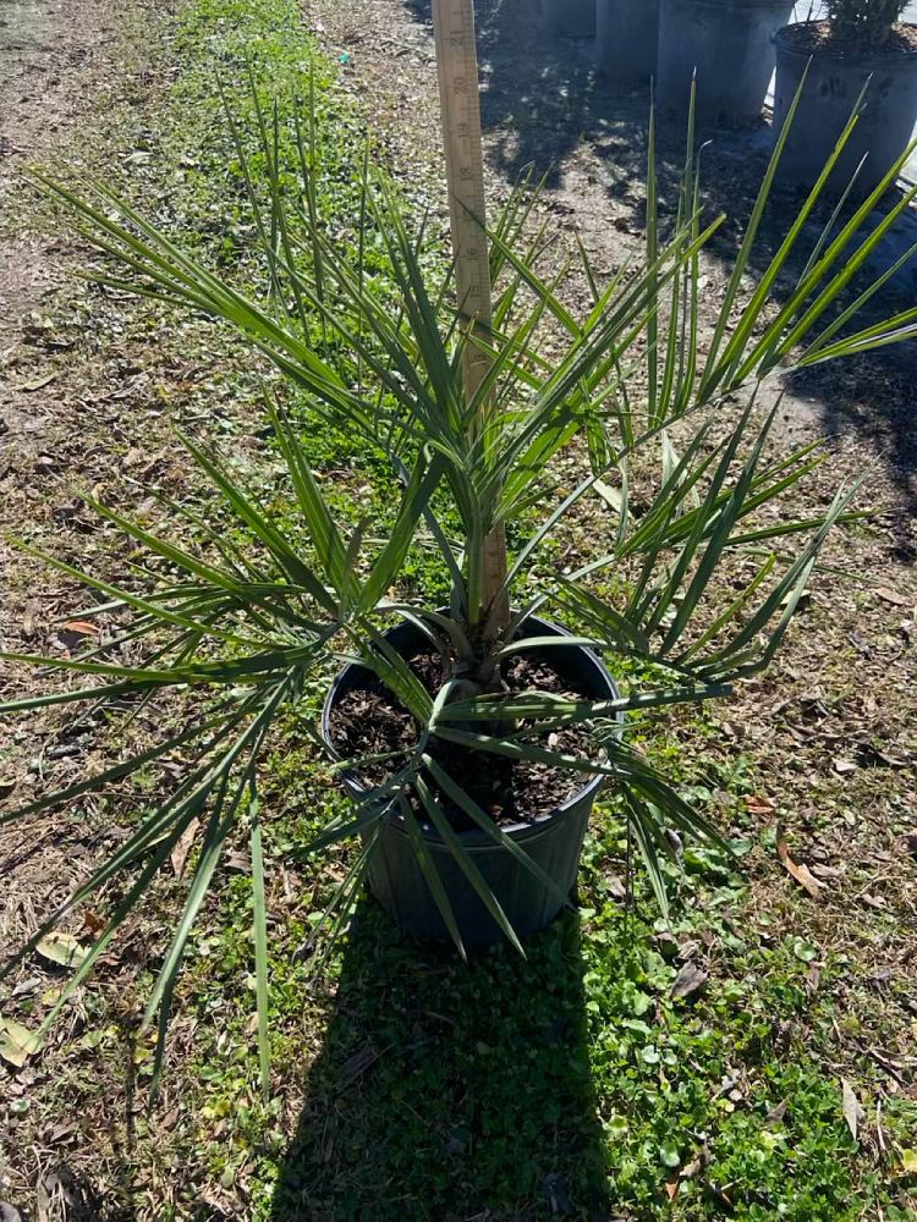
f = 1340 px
Q: What's the actual width across the pot rim at (506, 827)? Report lengths in cm. Reply in plain English.
A: Approximately 26 centimetres.
Q: Before I go further, how long is the fallen dry leaf at (796, 867)? Report lengths in cm. Reply in plain English.
A: 9 centimetres end to end.
Q: Grasp planning: width of the fallen dry leaf at (796, 867)? Report lengths in cm. Reply in plain English.
A: Somewhere near 2 centimetres.
Q: Estimate the black plastic nursery pot at (486, 853)'s real width, not how big it looks in the image. Report lengths in cm. Reply in plain English.
A: Maybe 32 centimetres.
